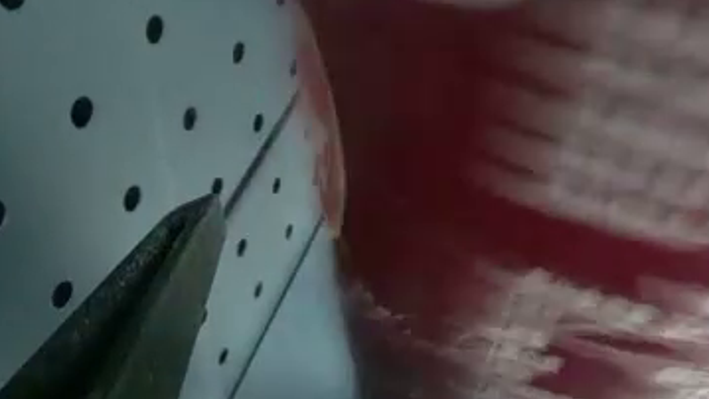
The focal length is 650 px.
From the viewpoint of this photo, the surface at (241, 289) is 197 mm away.
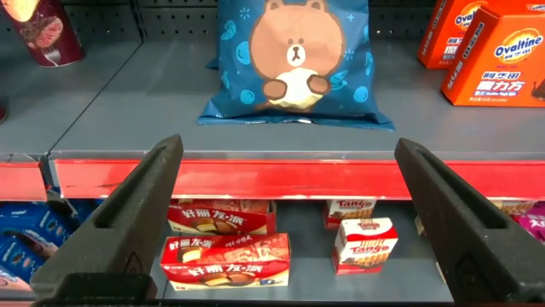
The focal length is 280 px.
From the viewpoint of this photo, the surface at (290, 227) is 673 mm away.
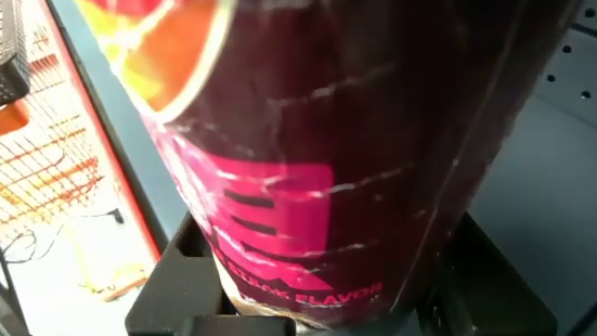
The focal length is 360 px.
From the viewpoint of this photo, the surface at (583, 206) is 237 mm away.
